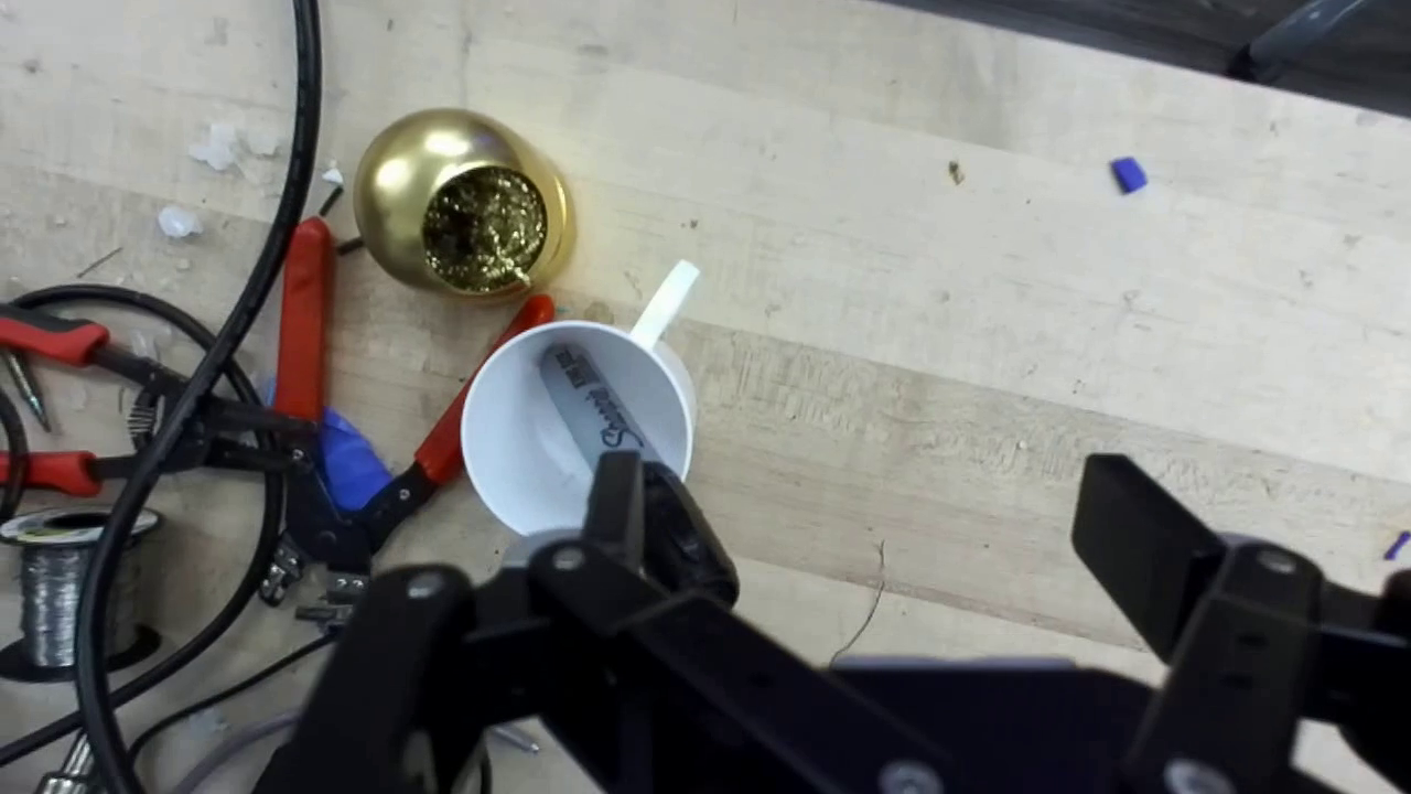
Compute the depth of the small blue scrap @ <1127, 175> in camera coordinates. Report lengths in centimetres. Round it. About 31 cm from the camera.
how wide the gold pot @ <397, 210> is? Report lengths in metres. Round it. I'd say 0.08 m.
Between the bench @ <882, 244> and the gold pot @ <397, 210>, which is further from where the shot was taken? The farther one is the bench.
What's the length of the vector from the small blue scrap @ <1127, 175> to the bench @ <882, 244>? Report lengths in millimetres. roughly 96 mm
